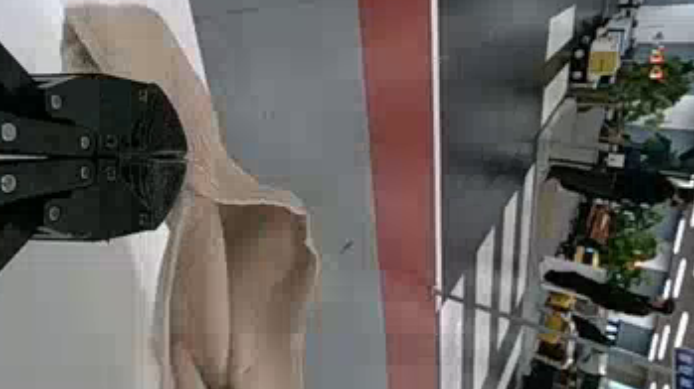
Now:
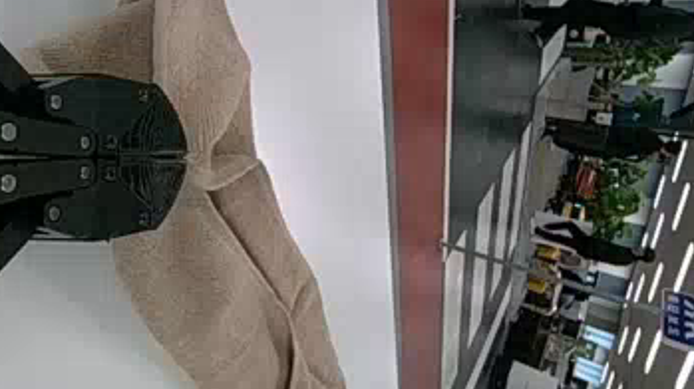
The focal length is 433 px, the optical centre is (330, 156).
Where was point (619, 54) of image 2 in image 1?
[624, 95]
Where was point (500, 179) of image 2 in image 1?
[501, 222]
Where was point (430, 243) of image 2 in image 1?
[421, 290]
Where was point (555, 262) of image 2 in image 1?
[569, 312]
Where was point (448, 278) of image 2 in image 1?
[444, 328]
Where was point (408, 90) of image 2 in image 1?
[388, 131]
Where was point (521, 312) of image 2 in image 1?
[535, 365]
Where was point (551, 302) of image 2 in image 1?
[566, 355]
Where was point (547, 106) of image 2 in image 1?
[551, 147]
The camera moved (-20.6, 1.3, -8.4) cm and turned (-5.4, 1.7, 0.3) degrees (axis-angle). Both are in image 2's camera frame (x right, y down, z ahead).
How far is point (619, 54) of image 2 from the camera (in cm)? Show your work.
Same point in image 1: (624, 95)
Lens distortion: small
With the camera's turn undone = (624, 95) rotated by (5.4, -1.7, -0.3) degrees = (610, 53)
Disparity in x = 610 - 619 = -9 px, too small to triangulate
Depth by eye: about 740.8 cm
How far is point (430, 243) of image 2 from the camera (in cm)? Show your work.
Same point in image 1: (421, 290)
Lens distortion: small
With the camera's turn undone = (421, 290) rotated by (5.4, -1.7, -0.3) degrees = (406, 245)
Disparity in x = 406 - 430 = -24 px
Pixels from centre = 406 - 330 = 76 px
Depth = (focal length * move right - pixels from centre * move ahead) / disparity = (433 * (-20.6) - 76 * (-8.4)) / (-24) = (-8919.8 - (-638.4)) / (-24) = -8281.4 / (-24) = 345.1 cm
